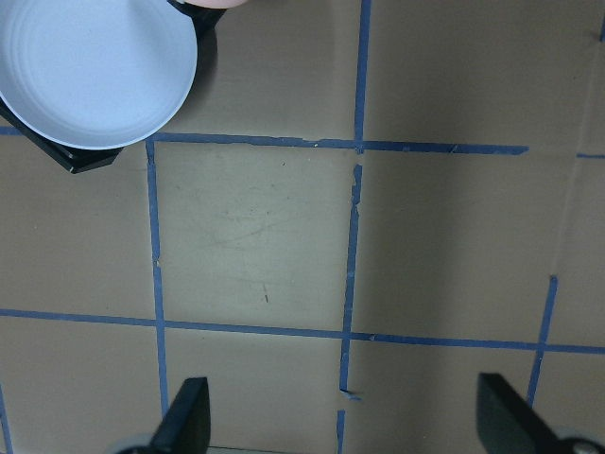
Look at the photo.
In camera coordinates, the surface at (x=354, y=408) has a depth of 0.584 m.
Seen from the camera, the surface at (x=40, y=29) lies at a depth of 0.446 m.
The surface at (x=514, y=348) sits 0.545 m from the camera.
